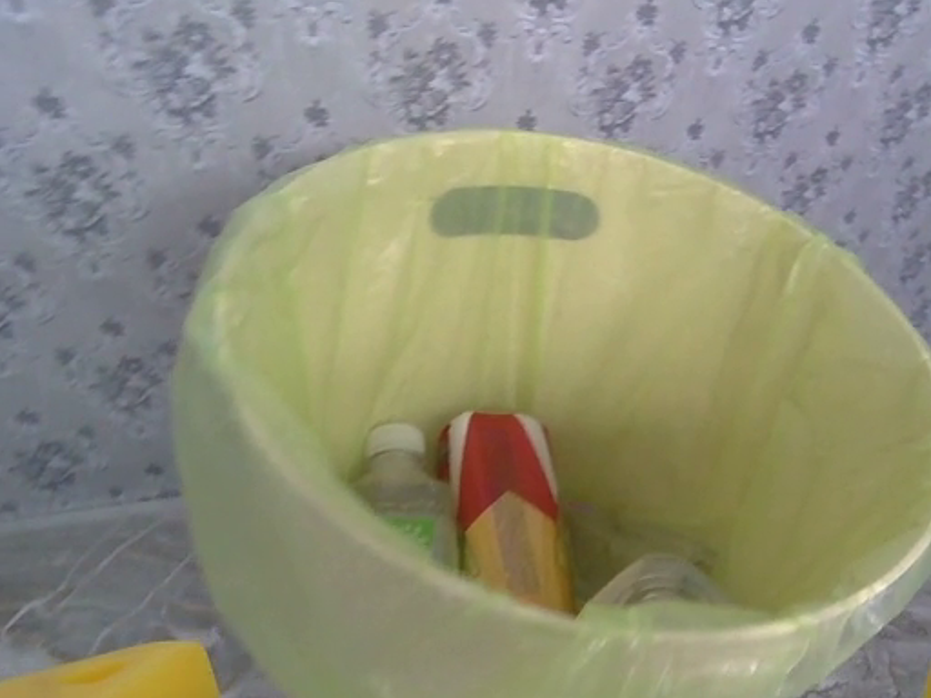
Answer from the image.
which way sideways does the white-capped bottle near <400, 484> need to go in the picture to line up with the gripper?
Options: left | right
right

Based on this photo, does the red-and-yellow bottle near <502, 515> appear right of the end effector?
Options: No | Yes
No

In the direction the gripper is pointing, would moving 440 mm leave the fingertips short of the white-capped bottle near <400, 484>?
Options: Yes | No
No

